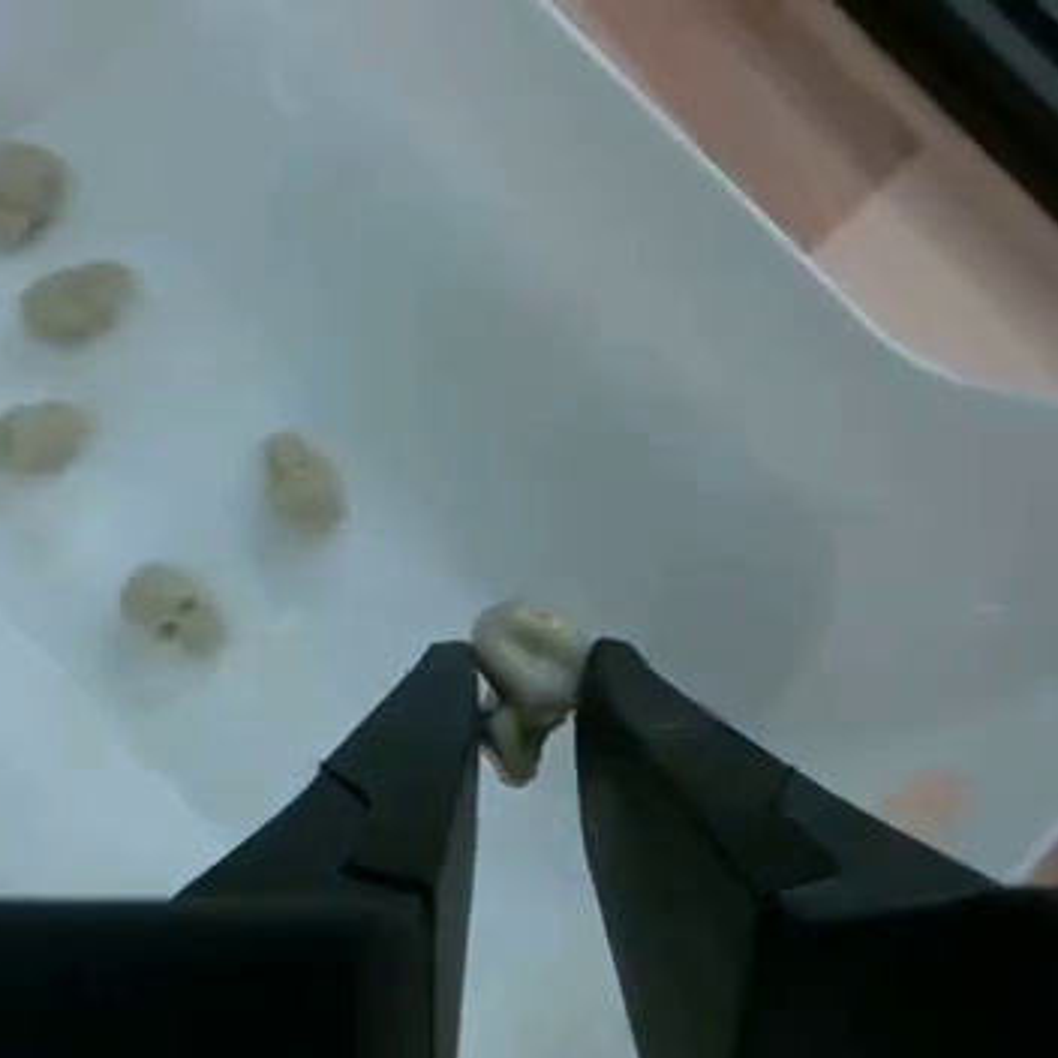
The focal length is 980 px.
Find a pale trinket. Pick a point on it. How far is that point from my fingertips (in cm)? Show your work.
Where the fingertips would meet: pixel (545, 703), depth ~ 10.9 cm
Pale trinket: pixel (527, 650), depth ~ 10.9 cm
Ahead = object depth - fingertip depth = 10.9 - 10.9 = 0.0 cm
Right of the fingertips ~ -0.2 cm
Down from the fingertips ~ -0.6 cm
Total distance = sqrt(ahead**2 + right**2 + down**2) = sqrt(0.0**2 + (-0.2)**2 + (-0.6)**2) = 0.6 cm
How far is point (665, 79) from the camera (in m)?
0.194
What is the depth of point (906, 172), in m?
0.194
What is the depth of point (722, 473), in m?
0.180
